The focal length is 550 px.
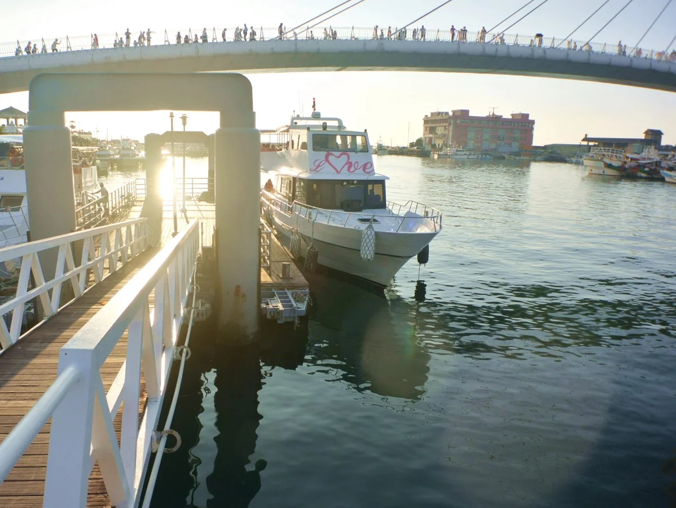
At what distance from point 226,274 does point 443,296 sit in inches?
329

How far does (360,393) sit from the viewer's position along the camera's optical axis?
992cm

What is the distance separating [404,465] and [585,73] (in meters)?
49.2

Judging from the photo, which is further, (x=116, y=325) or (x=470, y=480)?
(x=470, y=480)

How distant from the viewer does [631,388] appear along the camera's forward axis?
10398mm

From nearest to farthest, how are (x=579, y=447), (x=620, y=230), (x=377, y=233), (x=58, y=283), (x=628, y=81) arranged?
(x=58, y=283), (x=579, y=447), (x=377, y=233), (x=620, y=230), (x=628, y=81)

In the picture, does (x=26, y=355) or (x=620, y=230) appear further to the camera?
(x=620, y=230)

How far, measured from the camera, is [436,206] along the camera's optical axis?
42469mm

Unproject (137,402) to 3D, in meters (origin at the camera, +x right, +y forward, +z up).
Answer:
(-1.18, 3.24, -0.88)

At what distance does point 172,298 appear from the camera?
18.8 feet

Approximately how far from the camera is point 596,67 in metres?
48.0

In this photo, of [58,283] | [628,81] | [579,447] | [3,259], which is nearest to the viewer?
[3,259]

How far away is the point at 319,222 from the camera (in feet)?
59.2

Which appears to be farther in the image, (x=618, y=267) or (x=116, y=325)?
(x=618, y=267)

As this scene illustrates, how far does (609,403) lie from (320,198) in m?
12.2

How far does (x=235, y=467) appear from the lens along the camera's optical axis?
294 inches

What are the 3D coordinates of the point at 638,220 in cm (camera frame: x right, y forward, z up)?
(1974, 3619, 222)

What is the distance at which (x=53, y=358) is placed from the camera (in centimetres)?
522

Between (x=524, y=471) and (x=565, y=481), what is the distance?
1.72ft

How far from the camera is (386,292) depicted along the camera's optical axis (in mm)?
17250

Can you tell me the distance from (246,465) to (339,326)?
6.52 meters

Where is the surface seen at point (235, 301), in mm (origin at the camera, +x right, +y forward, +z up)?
(-1992, 10719, -933)

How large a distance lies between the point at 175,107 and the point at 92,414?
29.0 feet
